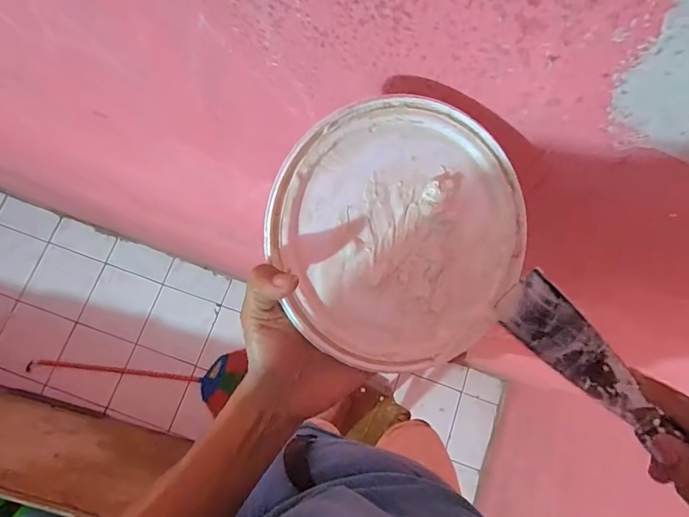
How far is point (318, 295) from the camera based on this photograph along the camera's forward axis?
272 mm

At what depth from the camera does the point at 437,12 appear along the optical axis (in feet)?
0.767

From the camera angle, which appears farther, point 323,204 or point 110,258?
point 110,258

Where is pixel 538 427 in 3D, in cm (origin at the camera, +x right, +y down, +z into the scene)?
(73.9, 64.2, 160.9)

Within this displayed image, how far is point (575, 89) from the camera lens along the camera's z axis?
25.0cm

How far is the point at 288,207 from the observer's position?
0.860 ft

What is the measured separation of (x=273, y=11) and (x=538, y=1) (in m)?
0.164

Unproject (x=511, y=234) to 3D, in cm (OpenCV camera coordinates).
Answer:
(11.9, -1.7, 30.0)

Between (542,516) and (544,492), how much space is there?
7.6 cm

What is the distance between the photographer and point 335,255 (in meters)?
0.274

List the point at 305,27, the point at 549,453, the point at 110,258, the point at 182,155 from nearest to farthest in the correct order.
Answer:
the point at 305,27 → the point at 182,155 → the point at 549,453 → the point at 110,258

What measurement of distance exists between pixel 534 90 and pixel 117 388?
224.7cm

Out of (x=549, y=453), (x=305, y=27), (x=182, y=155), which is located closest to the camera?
(x=305, y=27)

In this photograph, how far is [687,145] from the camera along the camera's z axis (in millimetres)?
253

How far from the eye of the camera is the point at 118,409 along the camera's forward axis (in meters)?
2.027

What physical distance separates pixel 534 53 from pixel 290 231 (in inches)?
6.81

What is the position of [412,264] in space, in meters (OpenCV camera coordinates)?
(0.046, 0.004, 0.286)

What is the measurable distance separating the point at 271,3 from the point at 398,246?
0.178m

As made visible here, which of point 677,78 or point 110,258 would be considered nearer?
point 677,78

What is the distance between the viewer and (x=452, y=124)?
28.2 centimetres

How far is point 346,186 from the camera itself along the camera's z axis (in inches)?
10.75

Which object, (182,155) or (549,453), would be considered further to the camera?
(549,453)

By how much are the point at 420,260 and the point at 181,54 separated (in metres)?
0.527
